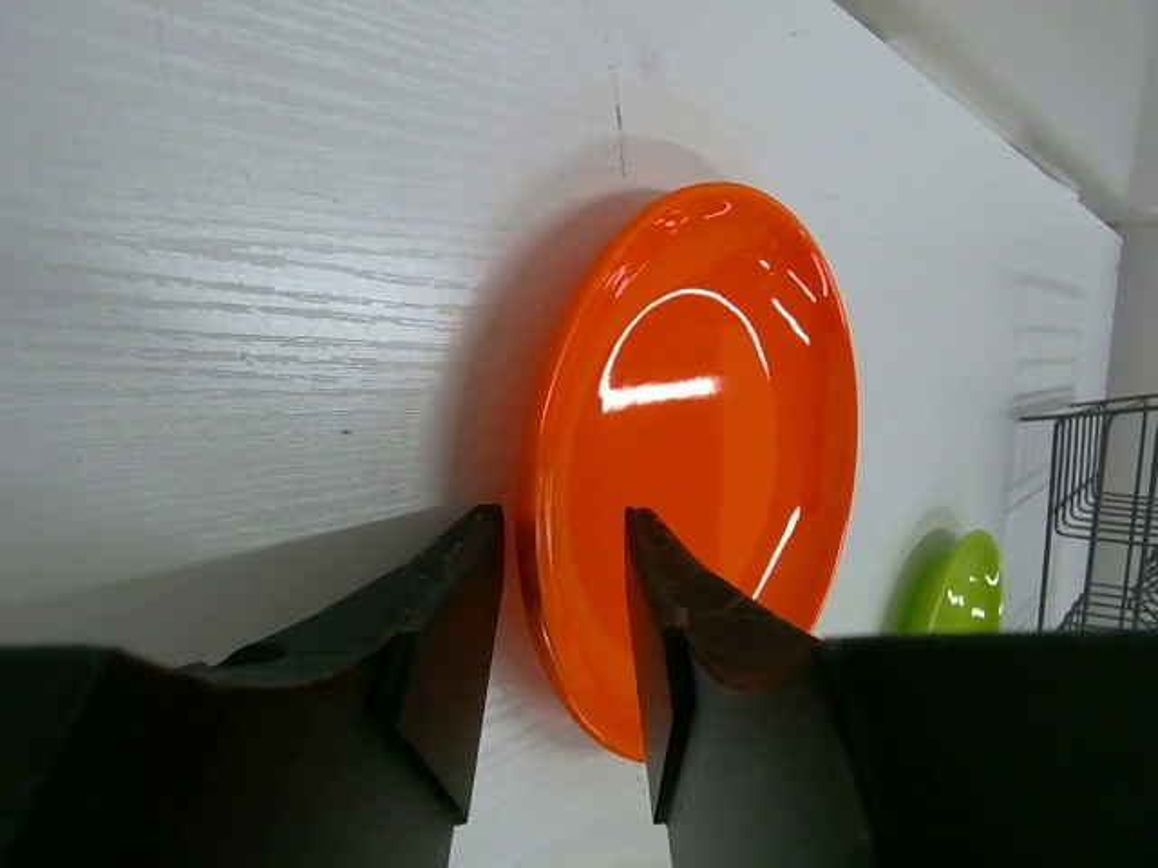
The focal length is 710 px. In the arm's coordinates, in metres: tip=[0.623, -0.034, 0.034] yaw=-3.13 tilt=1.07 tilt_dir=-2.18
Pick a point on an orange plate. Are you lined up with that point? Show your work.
Orange plate: at (706, 416)
Where the gripper would land, going straight down: (553, 521)
Error right in the image: about 0.060 m
Error up in the image: about 0.019 m
Image right, in the arm's axes = (cos(yaw), sin(yaw)) = (cos(-3.13), sin(-3.13)) = (-1.000, -0.012)
Image up, in the arm's axes = (-sin(yaw), cos(yaw)) = (0.012, -1.000)
Move = error right * image right + error up * image up = 0.060 * (-1.000, -0.012) + 0.019 * (0.012, -1.000) = (-0.060, -0.020) m
New position = tip + move = (0.623, -0.034) + (-0.060, -0.020) = (0.563, -0.054) m
Distance to move = sqrt((-0.060)^2 + (-0.020)^2) = 0.063 m
Lined up (within 0.02 m)? 0.063 >= 0.02, so no
